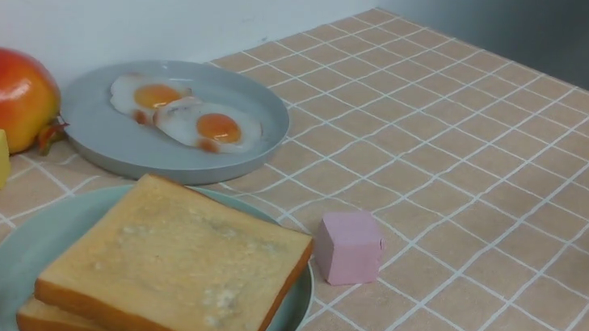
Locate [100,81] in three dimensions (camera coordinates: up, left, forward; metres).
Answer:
(0.073, 0.170, 0.653)

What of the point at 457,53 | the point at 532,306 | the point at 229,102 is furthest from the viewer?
the point at 457,53

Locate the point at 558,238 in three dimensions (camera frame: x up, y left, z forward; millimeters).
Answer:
(-60, -216, 591)

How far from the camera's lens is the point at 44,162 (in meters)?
0.58

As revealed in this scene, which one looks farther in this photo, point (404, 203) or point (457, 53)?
point (457, 53)

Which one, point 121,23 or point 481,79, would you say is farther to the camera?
point 481,79

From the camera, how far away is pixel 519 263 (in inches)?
21.82

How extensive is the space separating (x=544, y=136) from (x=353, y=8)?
0.27 m

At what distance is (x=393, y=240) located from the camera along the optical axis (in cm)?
56.0

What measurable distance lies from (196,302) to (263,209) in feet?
0.57

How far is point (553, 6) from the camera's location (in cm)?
128.1

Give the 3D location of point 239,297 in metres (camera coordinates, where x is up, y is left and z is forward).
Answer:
(-0.076, 0.032, 0.418)

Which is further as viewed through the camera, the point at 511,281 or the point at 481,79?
the point at 481,79

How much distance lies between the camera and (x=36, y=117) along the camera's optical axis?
54.8cm

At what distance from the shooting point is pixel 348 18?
3.156ft

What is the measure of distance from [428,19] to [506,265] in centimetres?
53.3

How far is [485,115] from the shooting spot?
790 millimetres

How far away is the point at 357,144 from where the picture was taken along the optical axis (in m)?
0.69

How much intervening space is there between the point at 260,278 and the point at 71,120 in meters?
0.26

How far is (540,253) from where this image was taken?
1.871 ft

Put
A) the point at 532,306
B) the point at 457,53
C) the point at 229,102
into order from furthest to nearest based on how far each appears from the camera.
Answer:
the point at 457,53 → the point at 229,102 → the point at 532,306

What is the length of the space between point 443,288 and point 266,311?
0.16 metres

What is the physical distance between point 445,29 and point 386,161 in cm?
44.3
